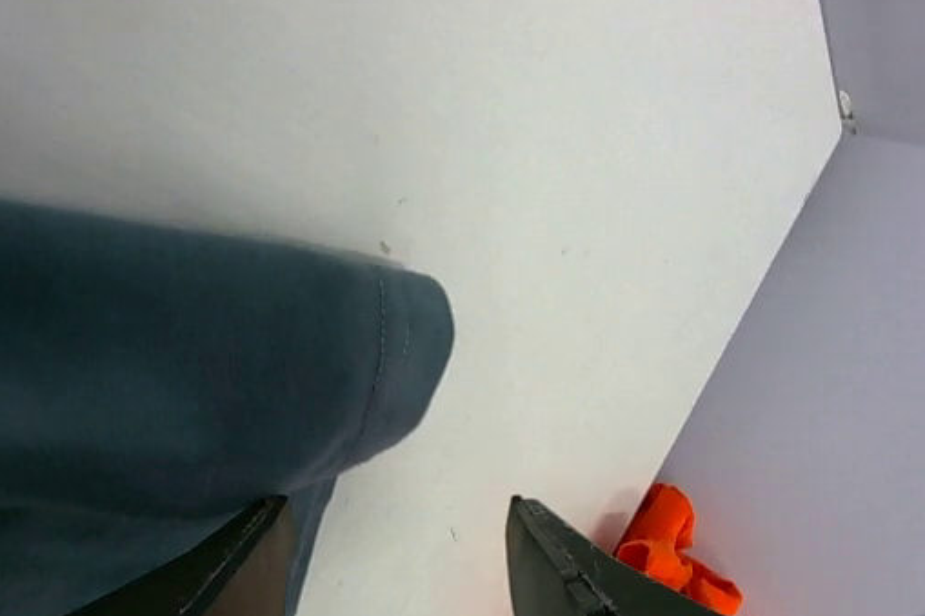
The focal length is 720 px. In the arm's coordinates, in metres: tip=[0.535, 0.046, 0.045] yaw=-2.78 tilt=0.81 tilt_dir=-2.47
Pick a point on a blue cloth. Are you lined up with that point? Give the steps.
Blue cloth: pixel (60, 391)
Spot straight below the gripper: (331, 462)
Offset right in the picture: about -0.048 m
Offset up in the picture: about 0.042 m
Picture right, in the arm's axes = (cos(yaw), sin(yaw)) = (cos(-2.78), sin(-2.78)) = (-0.935, -0.354)
Picture up, in the arm's axes = (-sin(yaw), cos(yaw)) = (0.354, -0.935)
Move = offset right * picture right + offset up * picture up = -0.048 * (-0.935, -0.354) + 0.042 * (0.354, -0.935) = (0.060, -0.022) m
New position = tip + move = (0.535, 0.046) + (0.060, -0.022) = (0.595, 0.024) m
Distance to move = sqrt(0.060^2 + (-0.022)^2) = 0.064 m
Lined up (within 0.02 m)? 0.064 >= 0.02, so no
